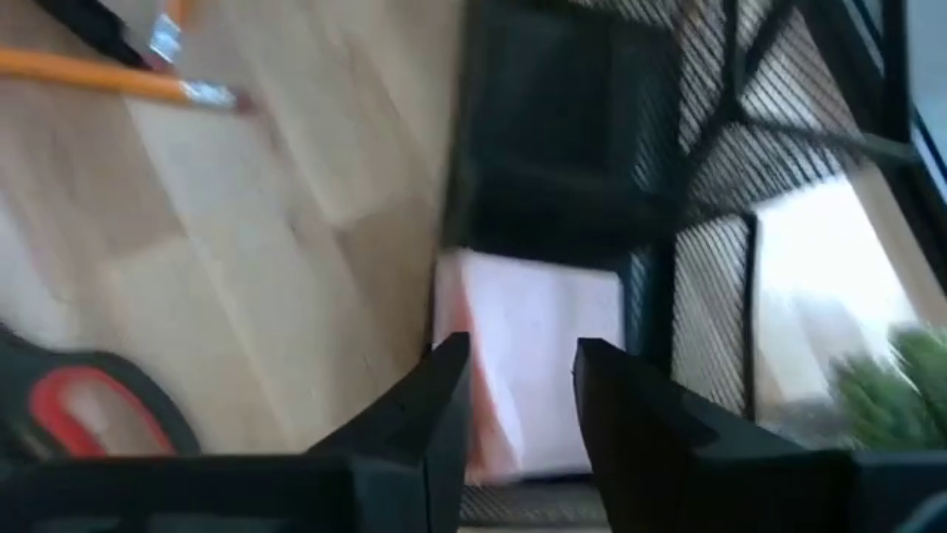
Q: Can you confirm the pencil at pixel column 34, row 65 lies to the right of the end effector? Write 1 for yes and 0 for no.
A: 0
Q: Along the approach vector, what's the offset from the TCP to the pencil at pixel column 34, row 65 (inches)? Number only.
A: 2.8
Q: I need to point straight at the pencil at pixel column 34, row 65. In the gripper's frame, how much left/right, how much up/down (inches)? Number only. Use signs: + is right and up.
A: -6.2, 2.5
